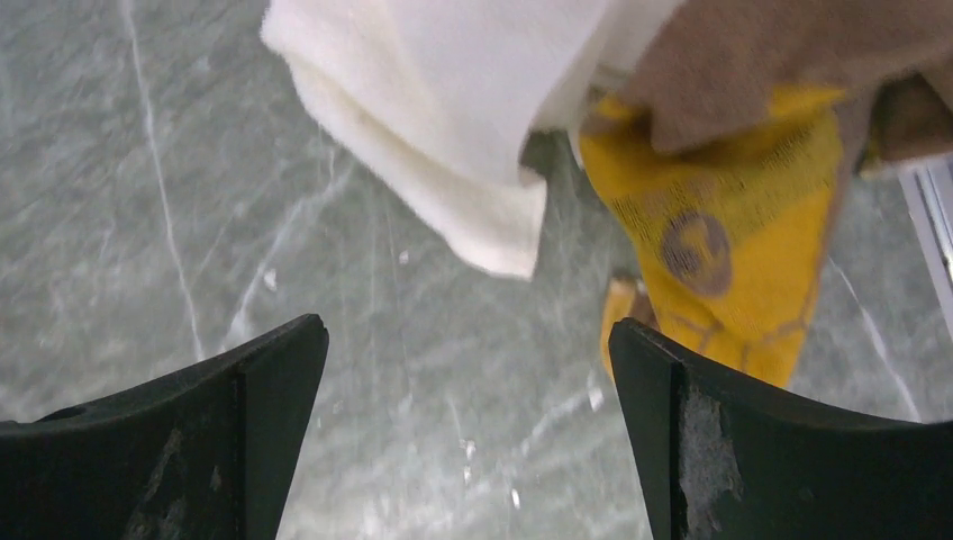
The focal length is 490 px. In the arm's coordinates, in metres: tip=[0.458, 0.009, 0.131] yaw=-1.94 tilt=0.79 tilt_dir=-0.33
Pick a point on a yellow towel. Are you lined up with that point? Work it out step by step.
Yellow towel: at (719, 207)
Going straight down, the gripper lands at: (483, 285)
Gap right in the picture ≈ 0.104 m
Gap up in the picture ≈ 0.040 m
Picture right, in the arm's axes = (cos(yaw), sin(yaw)) = (cos(-1.94), sin(-1.94)) = (-0.361, -0.933)
Picture up, in the arm's axes = (-sin(yaw), cos(yaw)) = (0.933, -0.361)
Move = gap right * picture right + gap up * picture up = 0.104 * (-0.361, -0.933) + 0.040 * (0.933, -0.361) = (0.000, -0.111) m
Goal = tip + move = (0.458, 0.009) + (0.000, -0.111) = (0.458, -0.102) m
Length of the move = sqrt(0.000^2 + (-0.111)^2) = 0.111 m
Lined up (within 0.02 m)? 0.111 >= 0.02, so no
